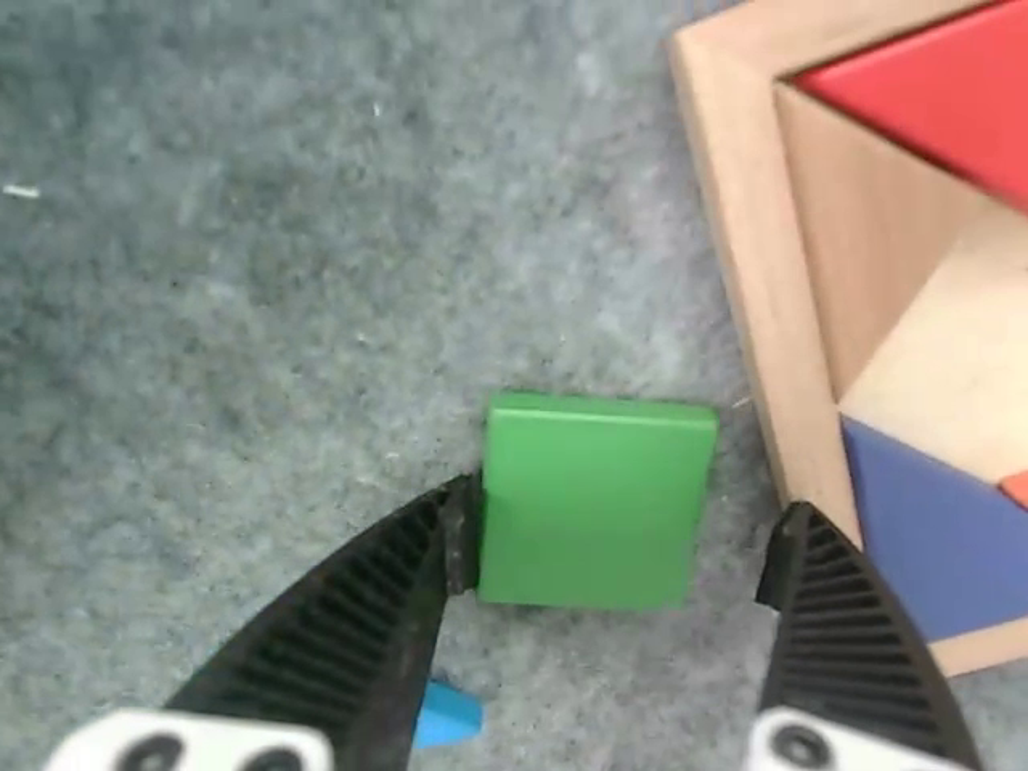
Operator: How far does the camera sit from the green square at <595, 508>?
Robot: About 12.4 cm
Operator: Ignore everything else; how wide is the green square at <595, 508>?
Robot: About 3.7 cm
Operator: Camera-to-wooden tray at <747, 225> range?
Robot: About 10.7 cm
